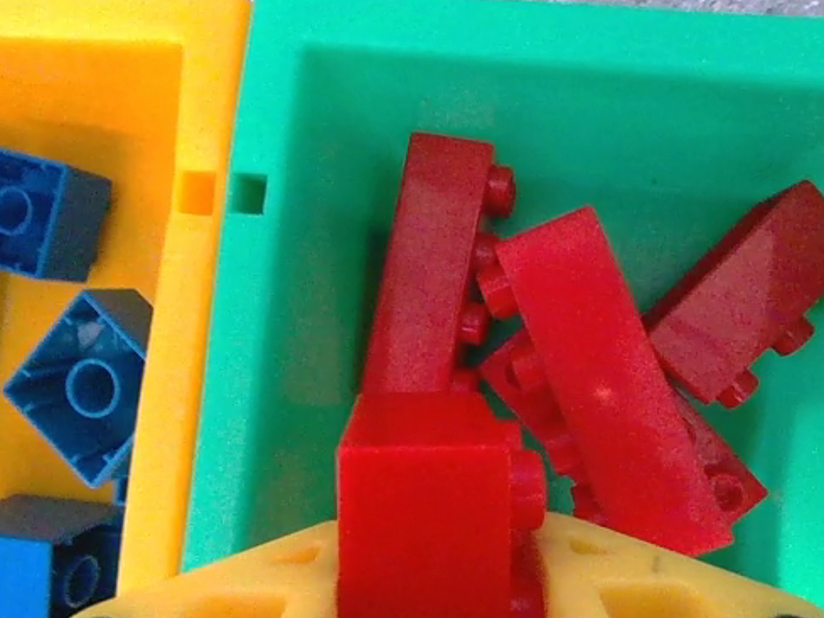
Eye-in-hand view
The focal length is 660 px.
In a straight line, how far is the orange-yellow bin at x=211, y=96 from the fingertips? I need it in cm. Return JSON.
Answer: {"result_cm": 8.0}
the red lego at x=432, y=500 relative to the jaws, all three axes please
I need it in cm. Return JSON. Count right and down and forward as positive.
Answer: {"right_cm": -0.2, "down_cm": -2.0, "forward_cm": -1.3}
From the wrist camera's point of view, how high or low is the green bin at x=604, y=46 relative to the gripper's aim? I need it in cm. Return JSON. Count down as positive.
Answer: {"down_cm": -6.4}
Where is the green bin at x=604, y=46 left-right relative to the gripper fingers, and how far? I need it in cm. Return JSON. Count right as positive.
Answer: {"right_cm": 2.4}
